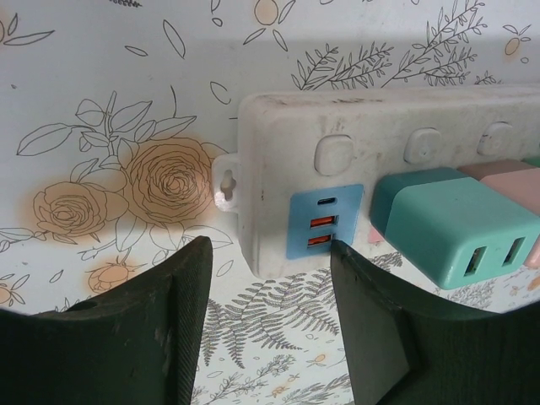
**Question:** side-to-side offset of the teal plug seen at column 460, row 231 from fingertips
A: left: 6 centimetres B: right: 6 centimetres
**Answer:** B: right: 6 centimetres

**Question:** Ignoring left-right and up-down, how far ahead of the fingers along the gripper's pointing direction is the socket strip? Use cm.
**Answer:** 1 centimetre

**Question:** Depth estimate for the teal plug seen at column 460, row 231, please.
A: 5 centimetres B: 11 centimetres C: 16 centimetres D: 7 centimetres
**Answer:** B: 11 centimetres

